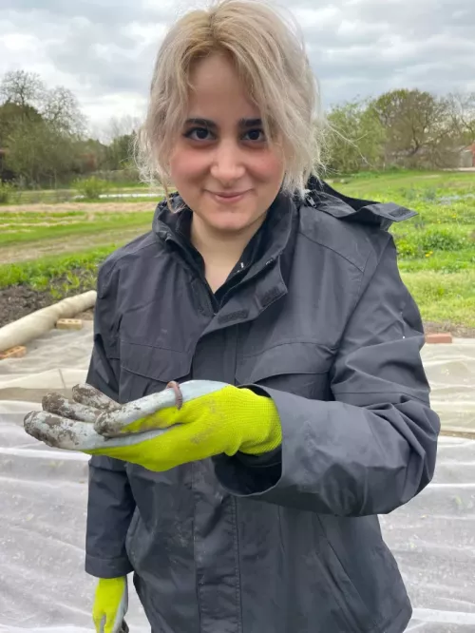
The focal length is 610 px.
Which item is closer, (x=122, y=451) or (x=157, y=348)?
(x=122, y=451)

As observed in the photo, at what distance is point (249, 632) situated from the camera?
109 cm

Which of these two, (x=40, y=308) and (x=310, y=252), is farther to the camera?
(x=40, y=308)

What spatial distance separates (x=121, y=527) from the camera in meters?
1.33

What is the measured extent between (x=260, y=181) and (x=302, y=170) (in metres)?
0.10

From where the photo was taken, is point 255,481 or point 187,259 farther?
point 187,259

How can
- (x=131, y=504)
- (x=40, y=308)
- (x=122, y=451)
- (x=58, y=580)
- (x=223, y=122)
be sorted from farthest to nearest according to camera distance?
(x=40, y=308), (x=58, y=580), (x=131, y=504), (x=223, y=122), (x=122, y=451)

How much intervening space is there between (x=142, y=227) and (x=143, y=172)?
33.0 feet

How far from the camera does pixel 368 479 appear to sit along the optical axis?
84cm

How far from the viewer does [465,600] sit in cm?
197

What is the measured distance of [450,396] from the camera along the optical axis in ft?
11.0

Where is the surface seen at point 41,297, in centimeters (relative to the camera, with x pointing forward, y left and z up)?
(545, 175, 17)

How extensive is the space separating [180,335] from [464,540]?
1657 millimetres

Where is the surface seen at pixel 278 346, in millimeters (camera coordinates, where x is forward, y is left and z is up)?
(1010, -68, -50)

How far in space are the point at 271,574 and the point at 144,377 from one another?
0.41 m

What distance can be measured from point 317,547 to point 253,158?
0.68m

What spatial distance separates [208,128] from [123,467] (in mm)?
715

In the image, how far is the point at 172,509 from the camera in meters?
1.12

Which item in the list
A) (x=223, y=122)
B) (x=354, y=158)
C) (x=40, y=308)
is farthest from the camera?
(x=354, y=158)

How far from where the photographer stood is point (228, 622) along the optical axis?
1092 millimetres

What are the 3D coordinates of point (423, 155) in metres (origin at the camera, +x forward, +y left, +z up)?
(21.89, -6.66, 5.78)

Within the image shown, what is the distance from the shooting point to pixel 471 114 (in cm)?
2169

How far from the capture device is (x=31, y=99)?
11.6 m
